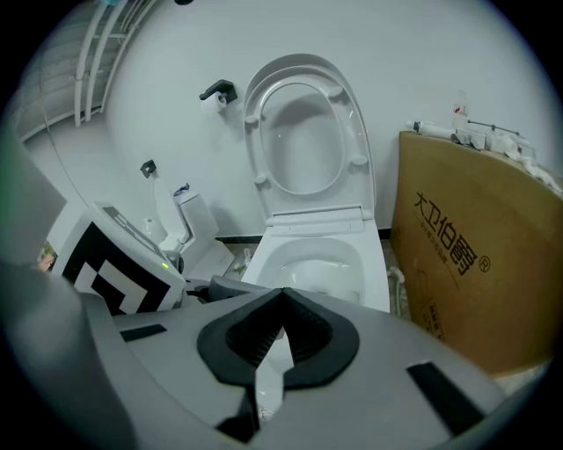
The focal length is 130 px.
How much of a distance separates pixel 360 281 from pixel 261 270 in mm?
256

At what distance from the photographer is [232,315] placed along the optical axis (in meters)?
0.063

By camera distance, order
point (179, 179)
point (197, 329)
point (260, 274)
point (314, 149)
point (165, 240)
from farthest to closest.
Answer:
point (179, 179) → point (165, 240) → point (314, 149) → point (260, 274) → point (197, 329)

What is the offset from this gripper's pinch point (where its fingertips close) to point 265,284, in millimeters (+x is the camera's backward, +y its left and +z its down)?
(-256, 45, 123)

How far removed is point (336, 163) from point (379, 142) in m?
0.380

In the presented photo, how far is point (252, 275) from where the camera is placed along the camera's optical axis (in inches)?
13.72

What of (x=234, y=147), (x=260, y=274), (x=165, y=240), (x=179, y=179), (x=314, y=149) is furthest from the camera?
(x=179, y=179)

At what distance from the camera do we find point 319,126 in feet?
1.143

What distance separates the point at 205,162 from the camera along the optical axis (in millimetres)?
816

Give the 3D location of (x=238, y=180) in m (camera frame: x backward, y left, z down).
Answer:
(-0.838, 0.297, -0.287)

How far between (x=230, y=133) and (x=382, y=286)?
934 millimetres

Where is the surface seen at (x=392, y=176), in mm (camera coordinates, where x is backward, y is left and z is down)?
(-556, -570, -248)

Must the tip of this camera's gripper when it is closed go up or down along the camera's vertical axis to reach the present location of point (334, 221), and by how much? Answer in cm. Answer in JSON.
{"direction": "up", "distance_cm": 6.1}

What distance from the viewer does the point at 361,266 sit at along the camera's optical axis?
0.275 m

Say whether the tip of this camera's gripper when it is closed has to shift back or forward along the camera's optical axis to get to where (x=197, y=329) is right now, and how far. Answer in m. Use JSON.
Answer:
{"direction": "back", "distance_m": 0.059}

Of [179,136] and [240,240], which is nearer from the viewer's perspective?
[179,136]

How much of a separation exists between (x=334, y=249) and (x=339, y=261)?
0.195 feet

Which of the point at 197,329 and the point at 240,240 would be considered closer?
the point at 197,329

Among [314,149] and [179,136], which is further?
[179,136]

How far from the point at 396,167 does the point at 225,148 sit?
0.967 m

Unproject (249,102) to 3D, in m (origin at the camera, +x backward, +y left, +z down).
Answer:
(-0.313, 0.103, -0.368)

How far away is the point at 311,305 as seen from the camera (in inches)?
2.94

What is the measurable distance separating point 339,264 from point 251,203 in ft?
2.353

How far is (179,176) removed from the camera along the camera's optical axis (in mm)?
955

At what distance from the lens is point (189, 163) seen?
85.6 centimetres

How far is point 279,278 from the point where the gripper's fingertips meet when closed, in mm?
360

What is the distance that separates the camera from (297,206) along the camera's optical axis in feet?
1.477
